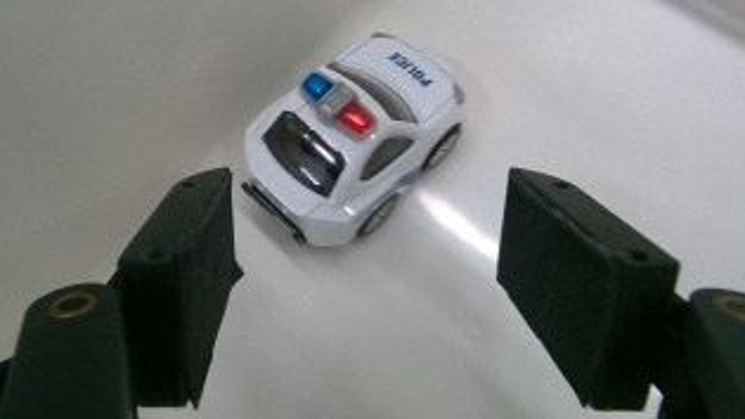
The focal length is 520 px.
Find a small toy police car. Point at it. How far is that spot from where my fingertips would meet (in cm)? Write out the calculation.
Where the fingertips would meet: pixel (363, 207), depth ≈ 11.2 cm
Small toy police car: pixel (351, 136), depth ≈ 12.4 cm
Forward = object depth − fingertip depth = 12.4 − 11.2 = 1.2 cm
Right of the fingertips ≈ -0.2 cm
Down from the fingertips ≈ -1.6 cm
Total distance = √(forward² + right² + down²) = √(1.2² + (-0.2)² + (-1.6)²) = 2.0 cm
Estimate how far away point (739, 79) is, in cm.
14.7
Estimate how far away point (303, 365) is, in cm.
14.3
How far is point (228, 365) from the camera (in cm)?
14.6
